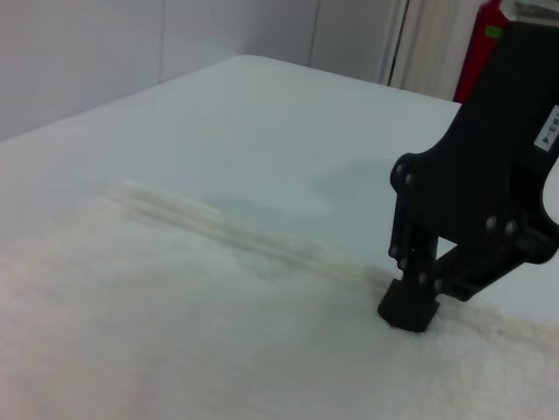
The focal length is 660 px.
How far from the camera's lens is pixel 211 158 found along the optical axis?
496 millimetres

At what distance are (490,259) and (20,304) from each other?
209 millimetres

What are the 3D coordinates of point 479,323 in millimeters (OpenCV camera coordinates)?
(102, 58, 344)

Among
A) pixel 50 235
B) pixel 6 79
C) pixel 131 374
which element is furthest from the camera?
pixel 6 79

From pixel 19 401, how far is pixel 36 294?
0.072m

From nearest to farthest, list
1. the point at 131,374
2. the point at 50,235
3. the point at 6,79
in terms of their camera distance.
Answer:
the point at 131,374, the point at 50,235, the point at 6,79

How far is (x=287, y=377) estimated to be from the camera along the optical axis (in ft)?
0.929

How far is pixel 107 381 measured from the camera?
0.870ft

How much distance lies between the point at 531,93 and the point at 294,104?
1.258ft

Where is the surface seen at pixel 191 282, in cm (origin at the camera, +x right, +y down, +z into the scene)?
(-4.5, 3.7, 33.8)

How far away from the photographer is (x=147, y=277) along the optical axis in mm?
337

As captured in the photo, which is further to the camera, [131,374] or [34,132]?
[34,132]

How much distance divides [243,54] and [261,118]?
0.641 ft

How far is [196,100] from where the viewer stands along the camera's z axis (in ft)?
2.024

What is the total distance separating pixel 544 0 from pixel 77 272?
0.802 feet

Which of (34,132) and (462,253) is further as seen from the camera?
(34,132)

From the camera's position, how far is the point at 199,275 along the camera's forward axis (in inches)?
13.62

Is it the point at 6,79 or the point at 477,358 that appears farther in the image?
the point at 6,79

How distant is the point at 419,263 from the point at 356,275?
0.192ft

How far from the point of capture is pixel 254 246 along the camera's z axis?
1.245 feet

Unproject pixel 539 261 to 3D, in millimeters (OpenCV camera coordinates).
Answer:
(106, 21, 277)

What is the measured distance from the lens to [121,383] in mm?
265

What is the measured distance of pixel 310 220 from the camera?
0.425 metres
